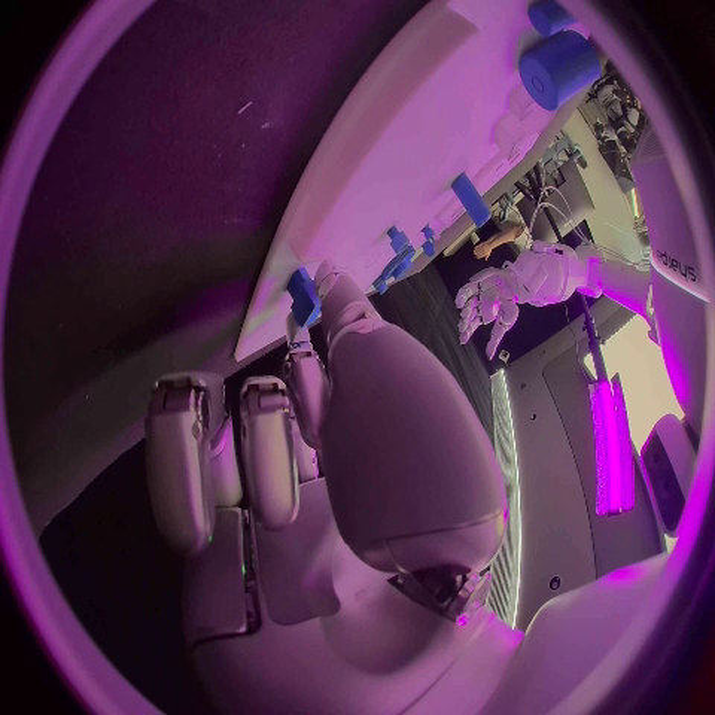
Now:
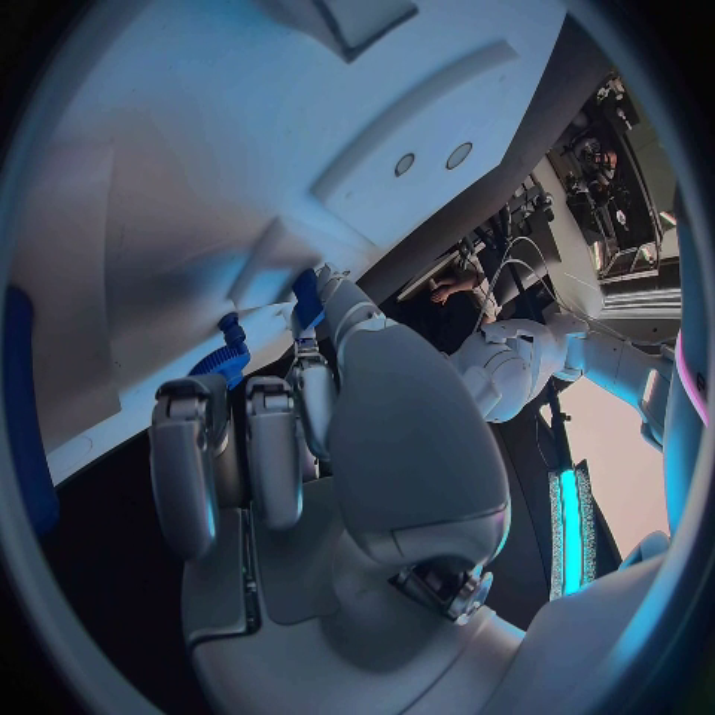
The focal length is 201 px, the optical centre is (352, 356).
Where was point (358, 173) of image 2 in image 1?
[481, 174]
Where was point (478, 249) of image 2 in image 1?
[517, 199]
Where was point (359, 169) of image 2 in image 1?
[482, 173]
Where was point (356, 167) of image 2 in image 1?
[481, 173]
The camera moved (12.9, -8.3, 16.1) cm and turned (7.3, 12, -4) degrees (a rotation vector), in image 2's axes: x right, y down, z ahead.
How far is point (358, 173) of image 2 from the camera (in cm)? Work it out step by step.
Same point in image 1: (481, 174)
Lens distortion: too large to triangulate
Depth ≈ 7.5 cm
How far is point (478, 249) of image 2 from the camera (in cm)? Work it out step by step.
Same point in image 1: (517, 199)
Lens distortion: too large to triangulate
Depth ≈ 109.3 cm
